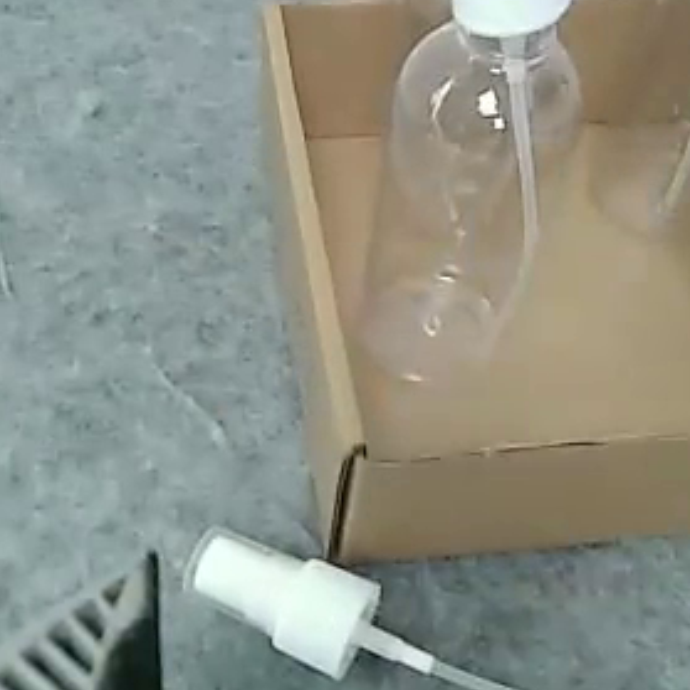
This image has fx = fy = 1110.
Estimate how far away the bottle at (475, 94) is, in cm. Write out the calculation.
Actual size ≈ 4.0 cm
Edges: (395, 81), (578, 111)
Apparent size = sqrt((578 - 395)^2 + (111 - 81)^2) = 185 px
Distance from the camera = focal length * actual size / apparent size = 1110 * 4.0 / 185 = 24.0 cm
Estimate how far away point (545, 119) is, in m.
0.238
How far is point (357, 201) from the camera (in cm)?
34.3
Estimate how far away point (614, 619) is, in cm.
26.4
